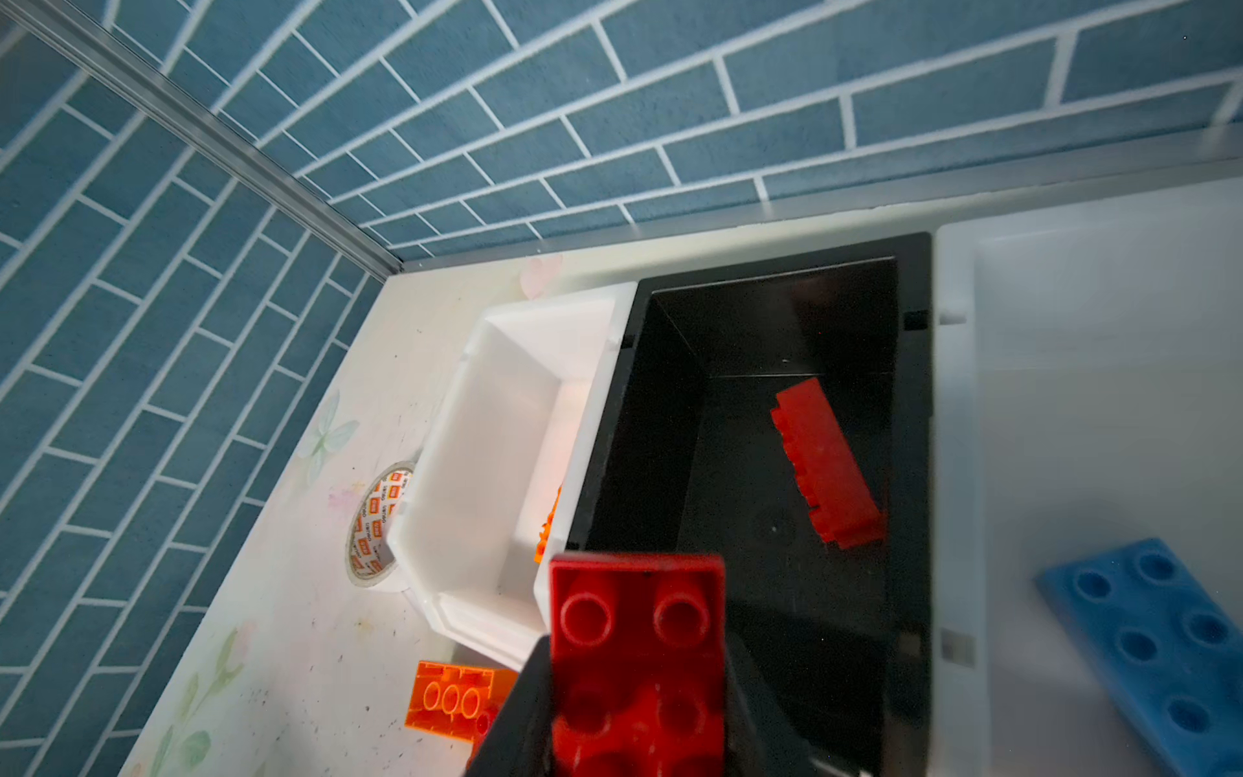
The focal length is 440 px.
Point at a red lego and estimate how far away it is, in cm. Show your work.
Position in the image: (636, 651)
Endpoints: (551, 665), (724, 665)
Span in pixels = 724 - 551 = 173 px
True span ~ 3.0 cm
Depth = focal length * true span / span in pixels = 440 * 3.0 / 173 = 7.6 cm
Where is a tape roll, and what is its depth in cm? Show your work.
Position in the image: (369, 557)
Endpoints: (375, 590), (383, 471)
Span in pixels = sqrt((383 - 375)**2 + (590 - 471)**2) = 119 px
True span ~ 9.0 cm
Depth = focal length * true span / span in pixels = 440 * 9.0 / 119 = 33.3 cm
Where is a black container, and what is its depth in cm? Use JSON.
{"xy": [688, 487], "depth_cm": 23.7}
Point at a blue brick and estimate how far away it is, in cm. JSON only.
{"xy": [567, 71], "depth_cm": 28.5}
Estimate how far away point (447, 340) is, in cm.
44.3
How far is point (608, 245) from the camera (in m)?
0.381
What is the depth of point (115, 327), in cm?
44.5
